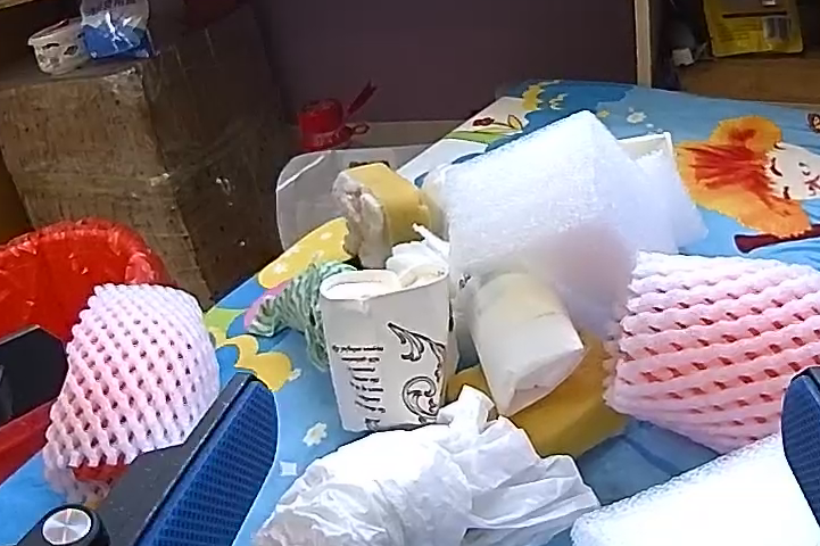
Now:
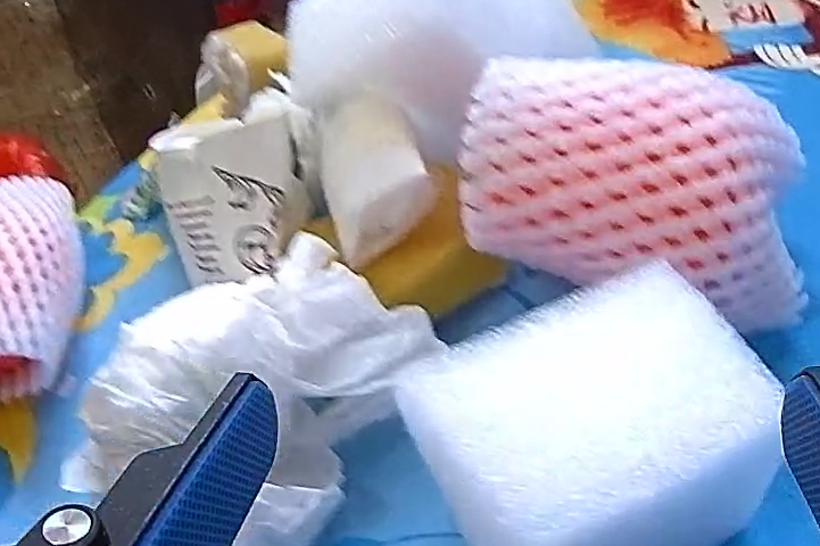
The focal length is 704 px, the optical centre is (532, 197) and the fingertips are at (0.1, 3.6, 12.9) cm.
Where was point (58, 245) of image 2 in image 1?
[201, 360]
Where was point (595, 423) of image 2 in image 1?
out of view
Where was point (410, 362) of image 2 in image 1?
[561, 503]
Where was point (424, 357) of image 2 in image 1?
[573, 499]
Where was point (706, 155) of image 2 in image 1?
[815, 346]
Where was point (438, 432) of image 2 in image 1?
out of view
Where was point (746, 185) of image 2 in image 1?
out of view
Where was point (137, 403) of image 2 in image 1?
[342, 532]
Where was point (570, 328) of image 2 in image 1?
[713, 487]
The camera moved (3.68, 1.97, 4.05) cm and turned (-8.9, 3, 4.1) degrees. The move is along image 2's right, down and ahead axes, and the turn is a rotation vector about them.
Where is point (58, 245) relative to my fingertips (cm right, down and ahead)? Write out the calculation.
Match in image 1: (201, 360)
Lens distortion: too large to triangulate
Depth ≈ 23.6 cm
Right of the camera ≈ -19.1 cm
Down from the camera ≈ 1.9 cm
From the fingertips = (right, down, depth) - fingertips = (-19.1, 1.9, 23.6) - (0.1, 3.6, 12.9) = (-19.2, -1.7, 10.7) cm
Between the fingers? no
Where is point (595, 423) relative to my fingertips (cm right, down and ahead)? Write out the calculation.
Match in image 1: out of view, so can't triangulate
Depth ≈ 13.1 cm
Right of the camera ≈ 1.2 cm
Down from the camera ≈ 4.4 cm
From the fingertips = (right, down, depth) - fingertips = (1.2, 4.4, 13.1) - (0.1, 3.6, 12.9) = (1.1, 0.8, 0.2) cm
Between the fingers? yes
